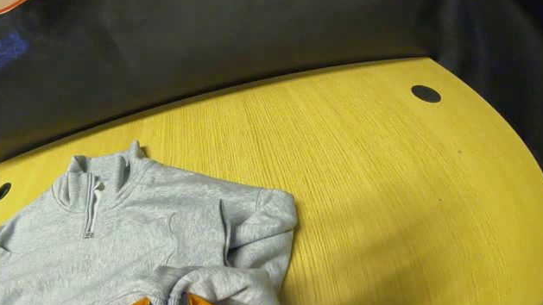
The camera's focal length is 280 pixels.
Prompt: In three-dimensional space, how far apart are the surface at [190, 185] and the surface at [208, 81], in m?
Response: 0.279

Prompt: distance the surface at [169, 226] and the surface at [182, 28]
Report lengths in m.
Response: 0.335

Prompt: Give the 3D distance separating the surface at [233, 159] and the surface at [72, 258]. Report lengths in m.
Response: 0.250

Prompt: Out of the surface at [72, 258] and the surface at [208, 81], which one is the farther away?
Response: surface at [208, 81]

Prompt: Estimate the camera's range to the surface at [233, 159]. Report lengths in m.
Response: 0.374

